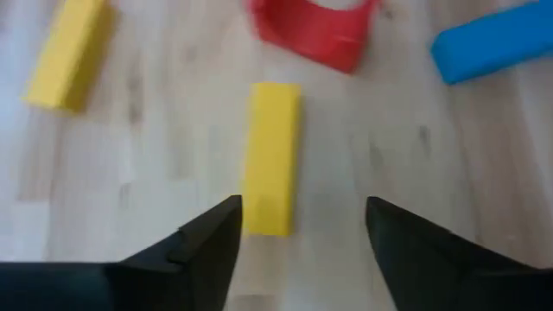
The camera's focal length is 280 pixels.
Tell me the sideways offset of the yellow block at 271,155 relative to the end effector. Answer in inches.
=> left by 0.6
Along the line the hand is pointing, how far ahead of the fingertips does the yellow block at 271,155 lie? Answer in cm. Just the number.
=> 3.7
